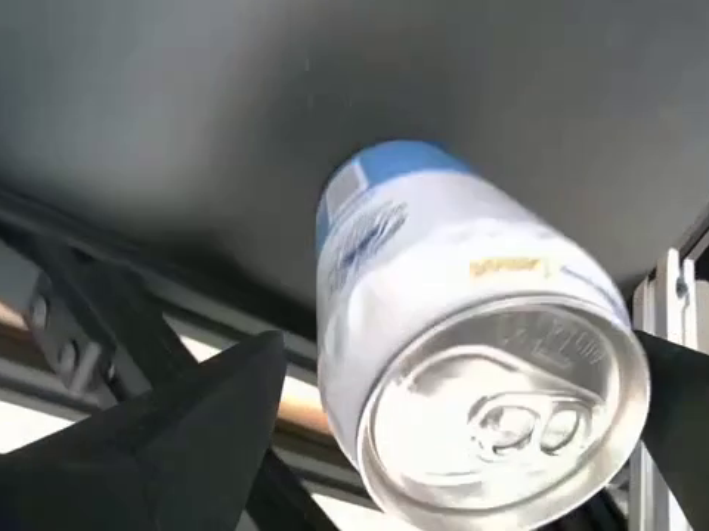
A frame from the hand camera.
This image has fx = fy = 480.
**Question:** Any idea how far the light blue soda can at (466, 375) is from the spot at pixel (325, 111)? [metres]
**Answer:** 0.124 m

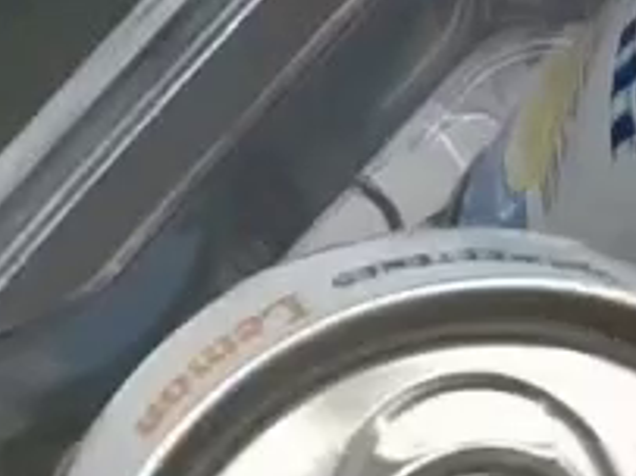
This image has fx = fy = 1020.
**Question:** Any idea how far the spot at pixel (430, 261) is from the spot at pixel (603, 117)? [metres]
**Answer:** 0.034 m

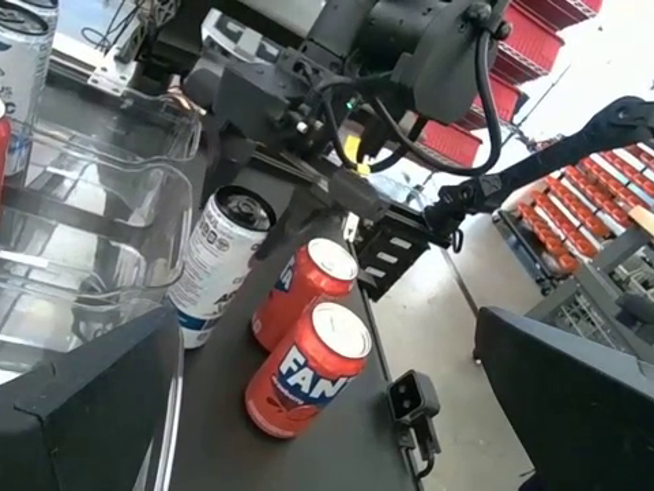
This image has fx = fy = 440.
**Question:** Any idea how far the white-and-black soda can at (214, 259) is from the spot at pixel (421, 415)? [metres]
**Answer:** 0.283 m

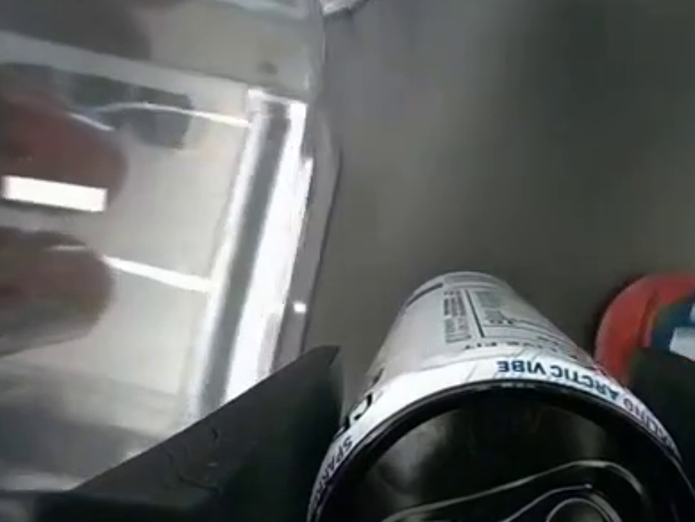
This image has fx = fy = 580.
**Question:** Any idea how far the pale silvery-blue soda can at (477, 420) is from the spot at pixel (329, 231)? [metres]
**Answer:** 0.173 m

